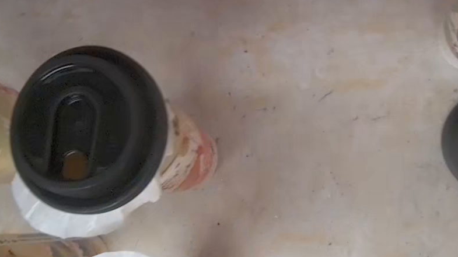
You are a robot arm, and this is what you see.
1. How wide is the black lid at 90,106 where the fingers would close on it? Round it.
8 cm
